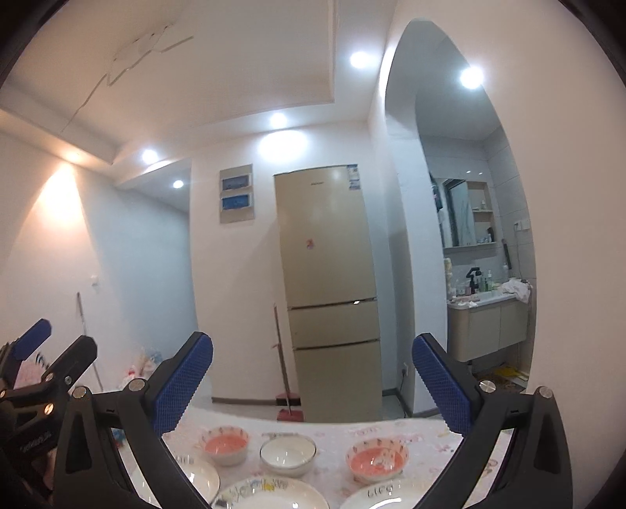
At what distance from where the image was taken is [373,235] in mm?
1834

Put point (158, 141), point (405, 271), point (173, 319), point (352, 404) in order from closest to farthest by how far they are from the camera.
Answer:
point (352, 404) < point (405, 271) < point (158, 141) < point (173, 319)

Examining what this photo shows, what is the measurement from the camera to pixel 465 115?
144.9 centimetres

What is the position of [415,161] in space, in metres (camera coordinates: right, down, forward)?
(0.684, -0.684, 1.403)

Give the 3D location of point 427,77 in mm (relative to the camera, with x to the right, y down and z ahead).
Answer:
(784, -1275, 1126)

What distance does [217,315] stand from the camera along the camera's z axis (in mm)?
1881

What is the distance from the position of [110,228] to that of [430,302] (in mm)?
3209

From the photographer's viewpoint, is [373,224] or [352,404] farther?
[373,224]

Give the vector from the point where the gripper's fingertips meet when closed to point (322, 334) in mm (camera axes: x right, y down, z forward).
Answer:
(54, 364, 1205)

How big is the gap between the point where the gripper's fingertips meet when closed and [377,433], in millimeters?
545

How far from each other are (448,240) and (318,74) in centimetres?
169.2

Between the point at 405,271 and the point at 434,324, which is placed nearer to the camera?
the point at 434,324

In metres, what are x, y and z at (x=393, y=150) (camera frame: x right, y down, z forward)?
(0.535, -0.762, 1.417)

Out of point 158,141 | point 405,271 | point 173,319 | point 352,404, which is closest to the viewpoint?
point 352,404

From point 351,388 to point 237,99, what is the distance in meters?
2.23

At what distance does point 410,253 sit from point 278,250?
984 mm

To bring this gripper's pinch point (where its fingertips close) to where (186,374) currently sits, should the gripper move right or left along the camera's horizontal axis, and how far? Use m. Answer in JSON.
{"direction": "left", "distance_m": 0.051}

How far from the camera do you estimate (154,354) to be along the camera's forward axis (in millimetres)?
2466

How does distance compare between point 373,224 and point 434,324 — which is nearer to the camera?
point 434,324

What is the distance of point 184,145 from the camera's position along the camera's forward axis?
1871 millimetres

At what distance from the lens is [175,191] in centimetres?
271.5

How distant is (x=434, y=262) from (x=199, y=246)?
1835 mm

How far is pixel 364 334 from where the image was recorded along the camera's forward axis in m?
1.32

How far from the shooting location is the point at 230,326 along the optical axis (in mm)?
1865

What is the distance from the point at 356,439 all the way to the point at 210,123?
2259 millimetres

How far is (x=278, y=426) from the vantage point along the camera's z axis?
1.826 feet

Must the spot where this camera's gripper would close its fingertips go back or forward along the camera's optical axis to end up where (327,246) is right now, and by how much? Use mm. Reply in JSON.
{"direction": "forward", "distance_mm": 1222}
